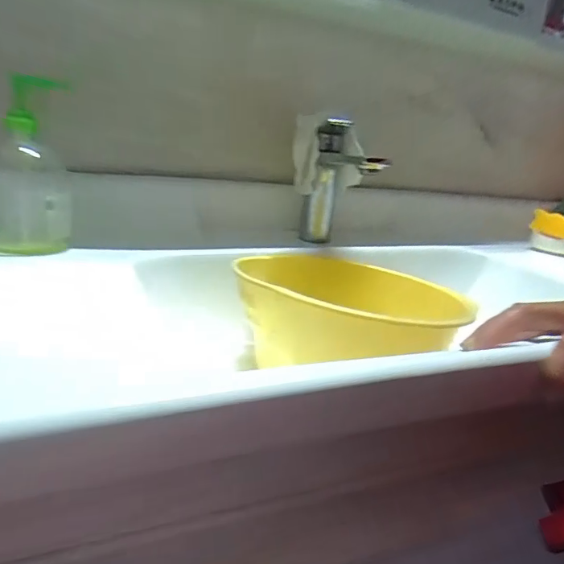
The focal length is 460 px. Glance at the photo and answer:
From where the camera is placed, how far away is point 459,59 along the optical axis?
72.1 centimetres

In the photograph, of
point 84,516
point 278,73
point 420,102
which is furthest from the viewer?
point 420,102

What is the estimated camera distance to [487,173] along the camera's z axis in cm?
89.1

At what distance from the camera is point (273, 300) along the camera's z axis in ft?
1.374

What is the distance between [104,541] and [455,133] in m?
0.816

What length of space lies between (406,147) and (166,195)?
17.32 inches

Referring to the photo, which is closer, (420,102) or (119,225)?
(119,225)

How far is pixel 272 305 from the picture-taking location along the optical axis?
1.393 feet

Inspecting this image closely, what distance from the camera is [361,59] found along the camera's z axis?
648 mm

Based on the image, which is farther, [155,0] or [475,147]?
[475,147]

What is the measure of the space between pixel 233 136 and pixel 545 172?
2.088 ft

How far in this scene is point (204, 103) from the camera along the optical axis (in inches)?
24.50

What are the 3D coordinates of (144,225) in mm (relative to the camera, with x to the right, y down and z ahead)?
(-176, -72, 603)

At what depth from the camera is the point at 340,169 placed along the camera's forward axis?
608mm

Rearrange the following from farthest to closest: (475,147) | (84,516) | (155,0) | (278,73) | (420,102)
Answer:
(475,147) > (420,102) > (278,73) > (155,0) > (84,516)

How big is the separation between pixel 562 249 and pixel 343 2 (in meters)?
0.484

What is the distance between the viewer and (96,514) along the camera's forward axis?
0.246 m

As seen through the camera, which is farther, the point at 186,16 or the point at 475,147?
the point at 475,147

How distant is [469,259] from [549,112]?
370 millimetres

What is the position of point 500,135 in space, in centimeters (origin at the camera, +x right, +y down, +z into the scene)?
(40.3, -27.0, 85.1)

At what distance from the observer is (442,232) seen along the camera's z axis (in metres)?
0.761

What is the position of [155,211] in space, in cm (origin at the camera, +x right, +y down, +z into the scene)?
(-16.2, -9.1, 60.7)

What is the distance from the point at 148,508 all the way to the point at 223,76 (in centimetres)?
53.3
